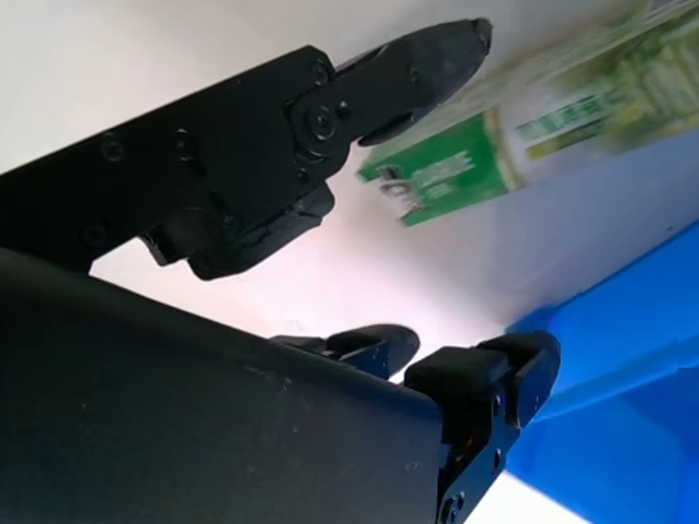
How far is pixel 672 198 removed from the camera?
0.684 ft

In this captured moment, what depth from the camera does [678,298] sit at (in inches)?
7.41

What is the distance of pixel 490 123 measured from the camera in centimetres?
19.4

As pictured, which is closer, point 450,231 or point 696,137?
point 696,137

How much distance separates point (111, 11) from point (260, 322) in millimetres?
222

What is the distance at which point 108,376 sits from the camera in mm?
57

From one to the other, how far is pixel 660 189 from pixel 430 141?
0.09 meters

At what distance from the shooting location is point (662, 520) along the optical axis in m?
0.29

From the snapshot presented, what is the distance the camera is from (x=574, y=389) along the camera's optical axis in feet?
0.64

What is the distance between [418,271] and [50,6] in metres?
0.21

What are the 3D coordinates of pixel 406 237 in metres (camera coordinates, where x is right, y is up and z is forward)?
(0.028, 0.012, 0.288)

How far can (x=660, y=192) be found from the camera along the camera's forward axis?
0.21m

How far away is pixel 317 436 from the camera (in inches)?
2.99

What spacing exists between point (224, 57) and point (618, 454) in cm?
27.0

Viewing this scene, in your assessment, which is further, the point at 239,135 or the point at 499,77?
the point at 499,77

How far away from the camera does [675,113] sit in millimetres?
162

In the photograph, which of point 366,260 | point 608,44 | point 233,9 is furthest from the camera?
point 366,260

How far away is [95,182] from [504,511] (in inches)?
20.45

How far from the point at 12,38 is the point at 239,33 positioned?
5.32 inches

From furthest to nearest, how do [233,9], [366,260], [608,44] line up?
[366,260] → [233,9] → [608,44]

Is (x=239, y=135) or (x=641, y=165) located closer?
(x=239, y=135)

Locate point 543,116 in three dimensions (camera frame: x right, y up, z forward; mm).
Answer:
(62, 46, 183)

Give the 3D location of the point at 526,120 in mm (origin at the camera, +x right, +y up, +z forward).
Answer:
(57, 46, 186)
